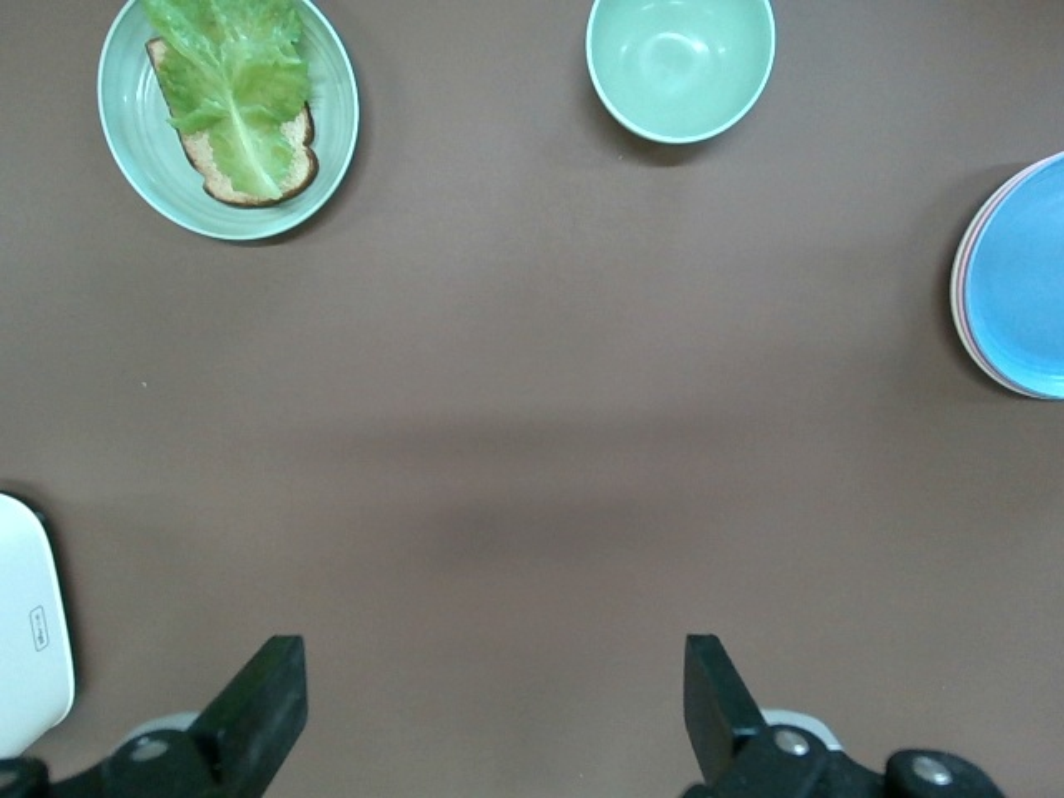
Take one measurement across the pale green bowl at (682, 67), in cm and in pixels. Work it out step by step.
Actual span ≈ 12.6 cm
Opposite edges: (591, 72), (768, 72)
Span in the image = 768 - 591 = 177 px
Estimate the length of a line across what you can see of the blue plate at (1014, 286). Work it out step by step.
Actual span ≈ 15.5 cm
Opposite edges: (1014, 187), (1014, 381)
Span in the image = 381 - 187 = 194 px
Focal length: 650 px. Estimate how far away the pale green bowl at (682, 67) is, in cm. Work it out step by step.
Distance = focal length × actual span / span in the image = 650 × 12.6 / 177 = 46.3 cm
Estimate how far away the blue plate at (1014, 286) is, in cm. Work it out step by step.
Distance = focal length × actual span / span in the image = 650 × 15.5 / 194 = 51.9 cm
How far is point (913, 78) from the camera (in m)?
0.505
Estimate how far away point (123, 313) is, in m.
0.541
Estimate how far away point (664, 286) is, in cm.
53.5
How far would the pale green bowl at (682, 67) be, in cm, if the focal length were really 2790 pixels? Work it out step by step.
Distance = focal length × actual span / span in the image = 2790 × 12.6 / 177 = 198.6 cm
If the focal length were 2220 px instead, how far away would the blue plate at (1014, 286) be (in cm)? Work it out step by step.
Distance = focal length × actual span / span in the image = 2220 × 15.5 / 194 = 177.4 cm
